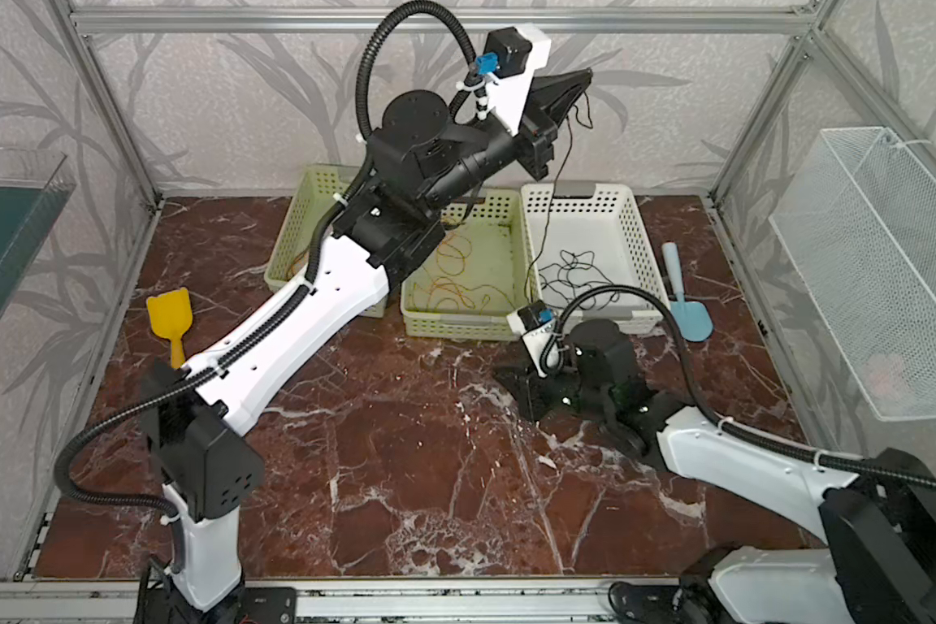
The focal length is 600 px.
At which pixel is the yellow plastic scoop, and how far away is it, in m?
(171, 313), 1.043 m
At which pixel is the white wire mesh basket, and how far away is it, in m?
(912, 329), 0.785 m
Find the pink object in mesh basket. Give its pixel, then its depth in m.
(885, 374), 0.743 m
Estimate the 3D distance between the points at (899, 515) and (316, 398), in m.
0.718
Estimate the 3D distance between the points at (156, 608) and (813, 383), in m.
1.059
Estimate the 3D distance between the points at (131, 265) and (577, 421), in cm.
88.1
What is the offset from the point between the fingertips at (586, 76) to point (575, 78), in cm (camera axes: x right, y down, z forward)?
-1.4, 0.6, -1.4
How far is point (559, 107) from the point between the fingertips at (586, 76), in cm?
3.9
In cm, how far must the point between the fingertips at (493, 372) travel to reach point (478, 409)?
10.5
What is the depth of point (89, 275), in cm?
106.1
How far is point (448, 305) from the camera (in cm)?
105.2
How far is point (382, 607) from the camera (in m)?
0.775
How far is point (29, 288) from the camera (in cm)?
90.7
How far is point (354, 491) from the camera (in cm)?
85.9
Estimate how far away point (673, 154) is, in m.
1.220
